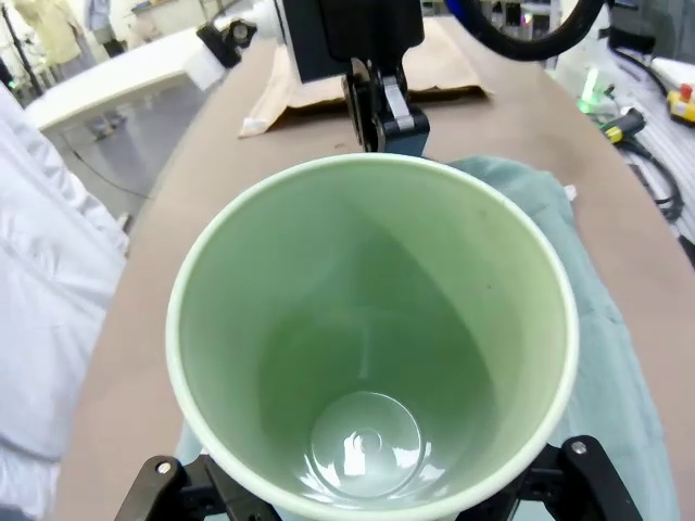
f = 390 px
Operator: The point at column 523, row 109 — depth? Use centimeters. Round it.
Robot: About 49 cm from the camera.
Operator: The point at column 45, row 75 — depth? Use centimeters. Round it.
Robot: About 301 cm from the camera.
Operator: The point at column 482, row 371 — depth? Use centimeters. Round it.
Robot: About 13 cm from the camera.
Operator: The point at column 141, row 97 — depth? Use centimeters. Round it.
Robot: About 95 cm from the camera.
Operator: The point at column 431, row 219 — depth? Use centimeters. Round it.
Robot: About 12 cm from the camera.
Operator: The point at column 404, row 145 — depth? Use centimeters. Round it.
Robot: About 22 cm from the camera.
